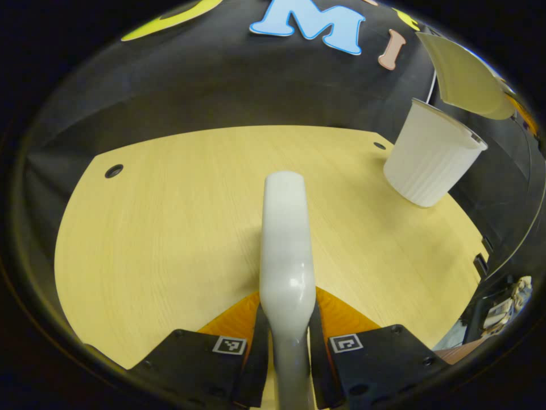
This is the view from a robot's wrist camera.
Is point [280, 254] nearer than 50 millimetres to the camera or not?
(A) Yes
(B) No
(B)
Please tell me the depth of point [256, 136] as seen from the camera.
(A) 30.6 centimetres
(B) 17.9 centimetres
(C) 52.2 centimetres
(C)
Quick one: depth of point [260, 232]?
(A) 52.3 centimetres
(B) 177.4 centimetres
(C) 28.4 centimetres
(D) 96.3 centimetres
(C)
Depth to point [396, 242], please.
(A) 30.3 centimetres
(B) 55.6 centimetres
(A)
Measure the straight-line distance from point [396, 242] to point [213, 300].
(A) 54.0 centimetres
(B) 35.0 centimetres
(B)
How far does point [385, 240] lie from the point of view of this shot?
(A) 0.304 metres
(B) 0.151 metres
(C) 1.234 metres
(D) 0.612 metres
(A)
